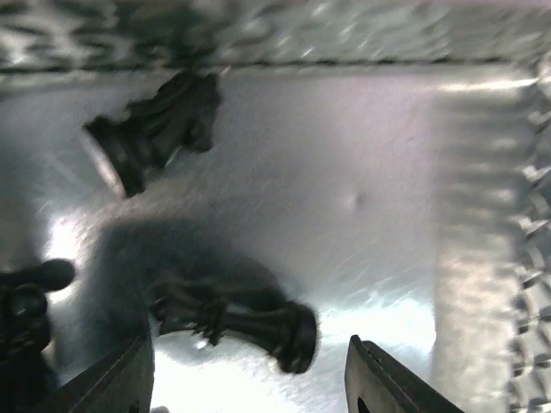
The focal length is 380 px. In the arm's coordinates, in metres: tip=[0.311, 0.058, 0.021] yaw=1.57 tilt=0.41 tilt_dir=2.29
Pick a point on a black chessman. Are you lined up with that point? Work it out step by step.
Black chessman: at (238, 324)
Where the gripper would land: (236, 336)
Offset right in the picture ≈ -0.003 m
Offset up in the picture ≈ 0.010 m
Picture right, in the arm's axes = (cos(yaw), sin(yaw)) = (cos(1.57), sin(1.57)) = (0.001, 1.000)
Picture up, in the arm's axes = (-sin(yaw), cos(yaw)) = (-1.000, 0.001)
Move = offset right * picture right + offset up * picture up = -0.003 * (0.001, 1.000) + 0.010 * (-1.000, 0.001) = (-0.010, -0.003) m
Target = tip + move = (0.311, 0.058) + (-0.010, -0.003) = (0.301, 0.055) m
Distance to move = sqrt((-0.010)^2 + (-0.003)^2) = 0.010 m
Lined up (within 0.02 m)? 0.010 < 0.02, so yes
